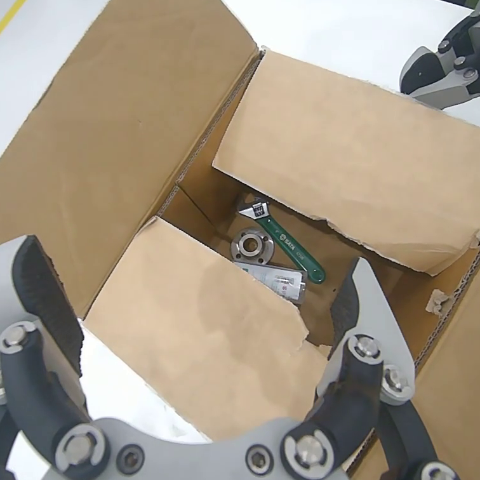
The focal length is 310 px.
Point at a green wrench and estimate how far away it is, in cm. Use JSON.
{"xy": [256, 209], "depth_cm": 40.5}
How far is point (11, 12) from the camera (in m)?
1.769
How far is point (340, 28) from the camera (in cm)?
43.8
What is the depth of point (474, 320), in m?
0.186
